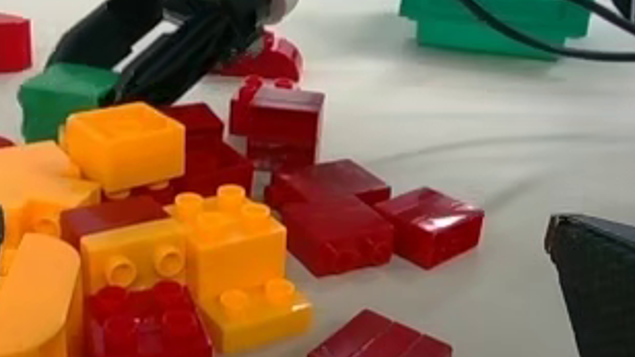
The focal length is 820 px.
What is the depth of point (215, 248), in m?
0.252
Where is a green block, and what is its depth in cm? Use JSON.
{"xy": [62, 91], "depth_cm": 35.9}
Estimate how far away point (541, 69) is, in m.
0.571
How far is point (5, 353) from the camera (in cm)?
19.1
